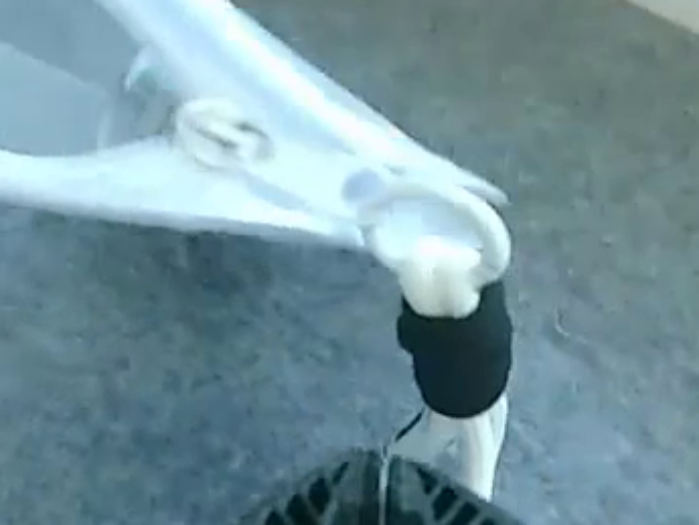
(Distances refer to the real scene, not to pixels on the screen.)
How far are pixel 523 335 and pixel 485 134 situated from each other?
4.43 inches

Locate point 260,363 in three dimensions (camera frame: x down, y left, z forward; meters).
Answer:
(0.029, 0.025, 0.259)

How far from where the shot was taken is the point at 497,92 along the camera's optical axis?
0.389 meters

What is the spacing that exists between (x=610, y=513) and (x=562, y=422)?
31 millimetres

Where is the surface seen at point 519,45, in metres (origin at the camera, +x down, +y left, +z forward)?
(-0.101, -0.079, 0.423)

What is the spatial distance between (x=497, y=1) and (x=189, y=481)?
315 mm

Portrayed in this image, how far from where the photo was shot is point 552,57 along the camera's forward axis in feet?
1.368

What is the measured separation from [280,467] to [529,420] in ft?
0.230

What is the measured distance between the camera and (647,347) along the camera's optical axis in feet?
0.909

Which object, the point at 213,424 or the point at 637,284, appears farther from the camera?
the point at 637,284

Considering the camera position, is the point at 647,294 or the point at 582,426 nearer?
the point at 582,426

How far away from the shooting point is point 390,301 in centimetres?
28.3

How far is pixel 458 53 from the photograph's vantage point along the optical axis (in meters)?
0.411

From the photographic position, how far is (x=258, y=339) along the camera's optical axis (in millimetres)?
266

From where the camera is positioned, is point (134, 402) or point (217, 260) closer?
point (134, 402)

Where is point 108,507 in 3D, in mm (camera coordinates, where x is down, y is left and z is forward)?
(58, 57, 222)

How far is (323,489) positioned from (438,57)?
1.023 feet

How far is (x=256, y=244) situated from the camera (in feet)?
0.980

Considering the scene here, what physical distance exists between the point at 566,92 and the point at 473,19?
0.228ft

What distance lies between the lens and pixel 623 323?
285mm

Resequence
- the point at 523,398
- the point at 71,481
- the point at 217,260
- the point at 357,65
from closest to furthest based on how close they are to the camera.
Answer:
1. the point at 71,481
2. the point at 523,398
3. the point at 217,260
4. the point at 357,65

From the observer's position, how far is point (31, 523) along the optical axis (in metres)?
0.218

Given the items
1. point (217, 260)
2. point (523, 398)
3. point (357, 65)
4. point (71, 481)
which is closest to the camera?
point (71, 481)
